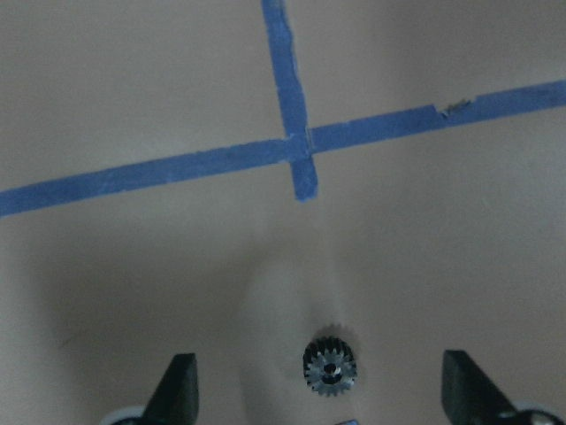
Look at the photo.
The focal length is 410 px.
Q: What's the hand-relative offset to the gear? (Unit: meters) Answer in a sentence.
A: Relative to the jaws and in their own frame, the gear is 0.006 m right, 0.006 m down and 0.010 m forward.
